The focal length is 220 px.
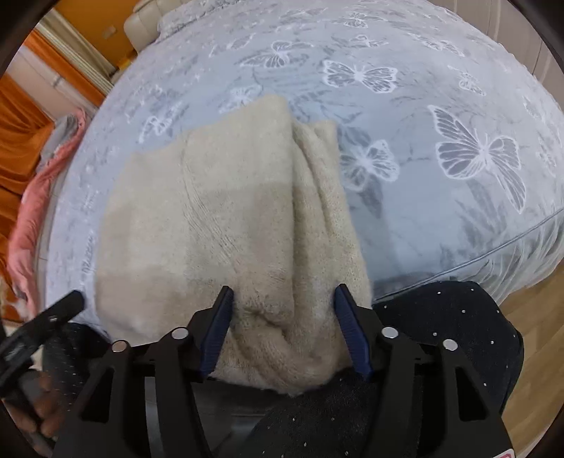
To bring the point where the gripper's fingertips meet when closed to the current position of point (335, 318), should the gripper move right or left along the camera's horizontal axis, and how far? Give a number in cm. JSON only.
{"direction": "right", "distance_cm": 2.8}

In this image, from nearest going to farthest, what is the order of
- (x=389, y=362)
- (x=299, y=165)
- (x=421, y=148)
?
(x=389, y=362)
(x=299, y=165)
(x=421, y=148)

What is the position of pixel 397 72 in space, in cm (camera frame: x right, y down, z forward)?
(16.7, -24.3, 21.9)

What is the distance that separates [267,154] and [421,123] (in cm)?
18.9

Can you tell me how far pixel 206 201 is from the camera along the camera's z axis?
0.15 metres

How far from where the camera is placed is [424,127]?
185 millimetres

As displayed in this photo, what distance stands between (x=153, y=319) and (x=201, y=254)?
0.06 m

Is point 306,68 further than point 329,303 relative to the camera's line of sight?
Yes

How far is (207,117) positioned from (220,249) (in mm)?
259

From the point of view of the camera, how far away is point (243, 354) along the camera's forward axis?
4.36 inches

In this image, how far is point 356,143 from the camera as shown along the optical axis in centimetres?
20.2

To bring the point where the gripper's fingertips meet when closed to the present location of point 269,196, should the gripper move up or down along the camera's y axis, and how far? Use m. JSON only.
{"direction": "up", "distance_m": 0.061}

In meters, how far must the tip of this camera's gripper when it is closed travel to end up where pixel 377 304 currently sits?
0.08

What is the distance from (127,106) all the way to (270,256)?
75.6cm

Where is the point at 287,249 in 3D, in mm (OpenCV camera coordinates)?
(2, 7, 118)

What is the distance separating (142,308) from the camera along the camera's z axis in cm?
13.3

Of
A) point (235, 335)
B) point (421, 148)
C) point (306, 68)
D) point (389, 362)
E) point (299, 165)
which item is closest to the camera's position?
point (389, 362)

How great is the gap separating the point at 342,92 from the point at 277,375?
0.30 m

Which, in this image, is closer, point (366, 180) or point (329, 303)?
point (329, 303)

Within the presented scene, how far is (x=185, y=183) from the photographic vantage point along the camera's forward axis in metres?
0.16

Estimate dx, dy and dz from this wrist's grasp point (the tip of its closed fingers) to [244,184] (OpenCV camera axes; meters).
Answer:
(-0.028, -0.072, 0.013)

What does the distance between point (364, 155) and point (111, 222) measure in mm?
263

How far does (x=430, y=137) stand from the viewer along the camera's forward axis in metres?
0.18

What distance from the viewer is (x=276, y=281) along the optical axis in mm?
111

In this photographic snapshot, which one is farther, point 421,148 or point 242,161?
point 421,148

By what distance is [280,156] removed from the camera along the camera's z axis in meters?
0.14

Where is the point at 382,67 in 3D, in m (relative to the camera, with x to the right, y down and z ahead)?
(0.148, -0.254, 0.228)
